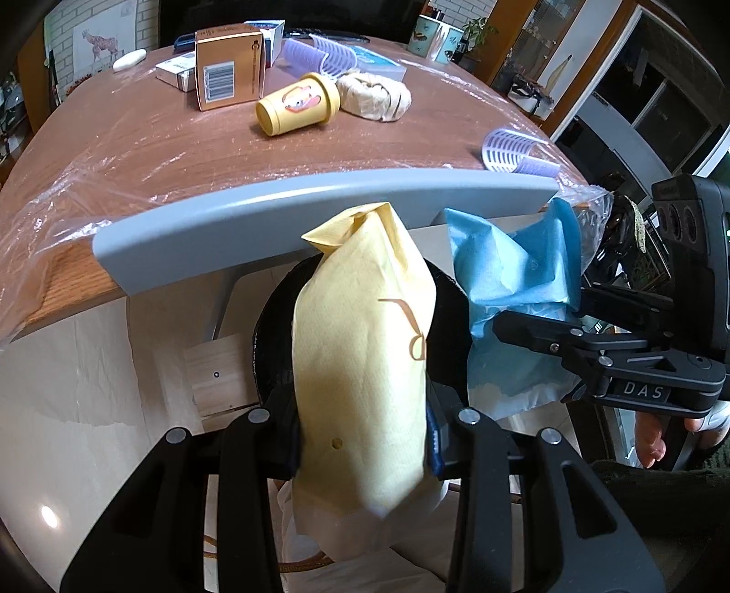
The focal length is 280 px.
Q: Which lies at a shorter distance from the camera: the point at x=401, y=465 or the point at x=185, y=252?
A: the point at x=401, y=465
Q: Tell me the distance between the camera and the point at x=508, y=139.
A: 6.6 inches
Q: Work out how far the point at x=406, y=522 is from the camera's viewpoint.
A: 2.6 inches
